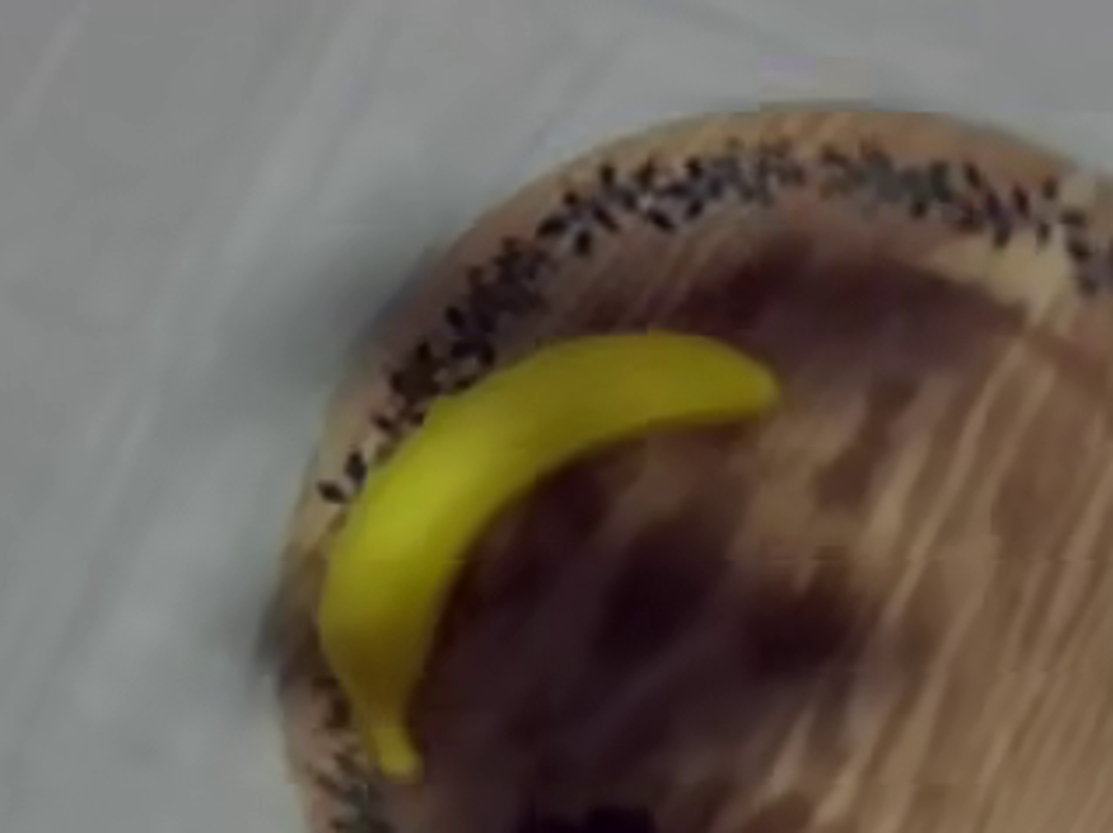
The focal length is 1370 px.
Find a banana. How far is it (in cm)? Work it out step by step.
Location: (603, 386)
Edge pixels: (340, 679), (671, 332)
Span in the image = √((671 − 340)² + (679 − 332)²) = 480 px
Real span ≈ 12.7 cm
Distance = focal length × real span / span in the image = 1370 × 12.7 / 480 = 36.2 cm
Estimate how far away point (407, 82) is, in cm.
39.8
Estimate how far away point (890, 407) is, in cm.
37.5
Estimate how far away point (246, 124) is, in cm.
40.3
